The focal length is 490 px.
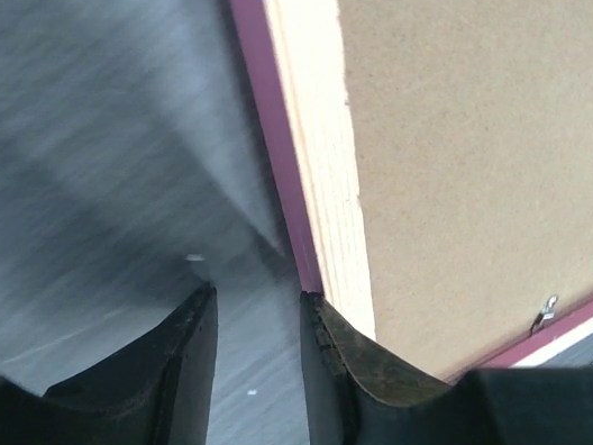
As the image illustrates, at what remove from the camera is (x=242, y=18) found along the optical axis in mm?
107

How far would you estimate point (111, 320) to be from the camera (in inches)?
5.32

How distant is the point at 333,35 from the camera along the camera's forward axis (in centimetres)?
11.6

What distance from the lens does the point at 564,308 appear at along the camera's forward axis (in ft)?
0.868

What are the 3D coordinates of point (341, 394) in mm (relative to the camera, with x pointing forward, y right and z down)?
(71, 7, 25)

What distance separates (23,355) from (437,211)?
5.54 inches

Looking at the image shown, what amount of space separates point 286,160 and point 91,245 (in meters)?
0.055

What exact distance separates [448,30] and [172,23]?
0.076m

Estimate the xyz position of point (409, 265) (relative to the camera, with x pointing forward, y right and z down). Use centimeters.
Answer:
(18.7, 4.2, 1.7)

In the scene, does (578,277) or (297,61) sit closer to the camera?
(297,61)

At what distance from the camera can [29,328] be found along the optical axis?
0.124 m

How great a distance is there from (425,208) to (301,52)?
0.273 ft

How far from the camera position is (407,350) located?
0.721ft

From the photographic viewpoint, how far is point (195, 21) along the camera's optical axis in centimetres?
10.4

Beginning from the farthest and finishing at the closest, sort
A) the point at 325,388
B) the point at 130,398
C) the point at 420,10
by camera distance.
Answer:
the point at 420,10, the point at 325,388, the point at 130,398

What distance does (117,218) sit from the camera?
120 mm

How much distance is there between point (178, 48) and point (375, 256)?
101mm

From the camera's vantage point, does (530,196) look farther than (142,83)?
Yes

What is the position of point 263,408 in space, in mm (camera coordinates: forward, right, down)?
(193, -14, 75)

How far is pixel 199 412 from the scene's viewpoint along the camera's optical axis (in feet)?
0.352

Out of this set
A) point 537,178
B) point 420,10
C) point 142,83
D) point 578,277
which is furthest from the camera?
point 578,277

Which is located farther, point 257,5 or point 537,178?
point 537,178

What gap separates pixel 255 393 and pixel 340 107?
11.5cm
